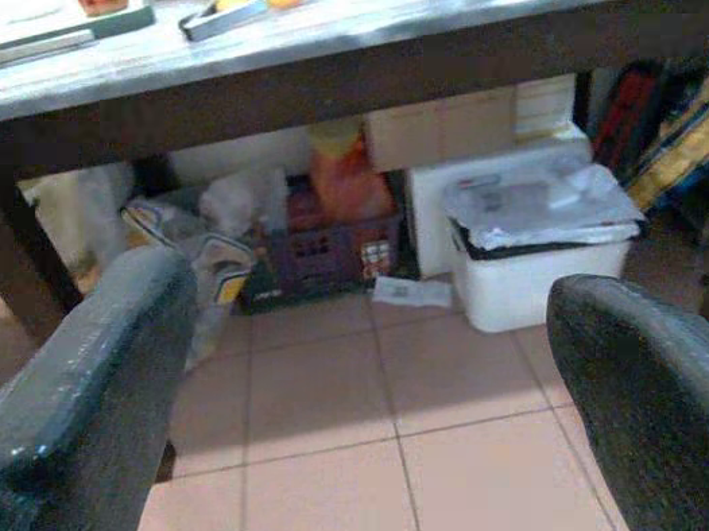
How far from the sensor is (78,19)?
67.6cm

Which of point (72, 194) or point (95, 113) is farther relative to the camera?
point (72, 194)

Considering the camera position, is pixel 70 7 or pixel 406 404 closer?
pixel 70 7

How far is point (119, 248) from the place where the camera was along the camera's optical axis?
112.9 cm

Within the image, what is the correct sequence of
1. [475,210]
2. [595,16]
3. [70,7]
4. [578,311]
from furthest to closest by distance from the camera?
[475,210]
[70,7]
[595,16]
[578,311]

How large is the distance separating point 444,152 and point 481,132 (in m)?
0.09

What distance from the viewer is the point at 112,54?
59.1cm

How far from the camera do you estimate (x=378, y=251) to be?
1.25 metres

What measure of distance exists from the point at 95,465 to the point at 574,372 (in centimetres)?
7.5

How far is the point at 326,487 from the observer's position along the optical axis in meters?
0.93

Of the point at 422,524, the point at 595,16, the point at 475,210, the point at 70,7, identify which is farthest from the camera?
the point at 475,210

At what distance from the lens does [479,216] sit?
1010 millimetres

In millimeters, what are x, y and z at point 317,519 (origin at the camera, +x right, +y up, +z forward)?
(-60, -409, 891)

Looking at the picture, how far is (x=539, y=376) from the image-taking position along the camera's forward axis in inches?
40.90

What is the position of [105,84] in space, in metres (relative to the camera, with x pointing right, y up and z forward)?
(-0.236, 0.172, 0.508)

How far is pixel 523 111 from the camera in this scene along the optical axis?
1.12 m

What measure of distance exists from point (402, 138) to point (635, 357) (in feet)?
3.43

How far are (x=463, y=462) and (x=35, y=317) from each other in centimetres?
68.9

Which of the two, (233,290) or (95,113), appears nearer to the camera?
(95,113)

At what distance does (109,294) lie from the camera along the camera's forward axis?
0.253 ft

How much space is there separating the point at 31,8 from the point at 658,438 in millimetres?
905

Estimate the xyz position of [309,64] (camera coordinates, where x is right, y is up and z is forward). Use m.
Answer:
(-0.045, 0.203, 0.546)

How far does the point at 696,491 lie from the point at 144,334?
0.07 meters
